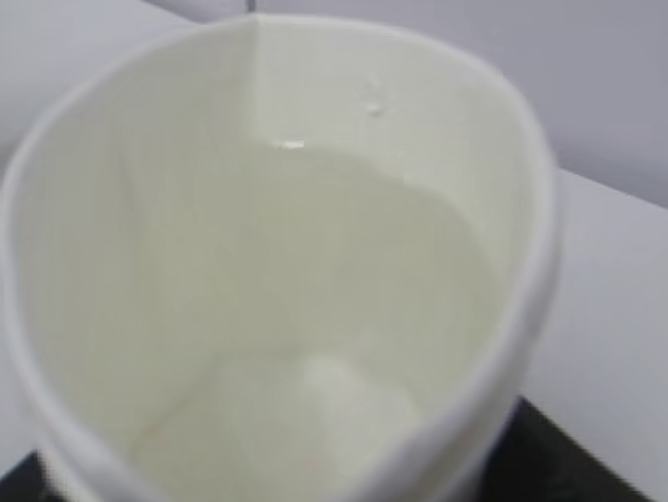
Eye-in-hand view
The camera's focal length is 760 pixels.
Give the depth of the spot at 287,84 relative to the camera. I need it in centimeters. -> 11.7 centimeters
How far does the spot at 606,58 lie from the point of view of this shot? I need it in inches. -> 12.5 inches
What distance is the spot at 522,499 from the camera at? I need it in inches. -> 3.7 inches
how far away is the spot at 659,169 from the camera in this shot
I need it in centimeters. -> 32.9 centimeters
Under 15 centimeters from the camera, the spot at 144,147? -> yes
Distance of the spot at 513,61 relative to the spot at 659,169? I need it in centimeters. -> 7.8 centimeters
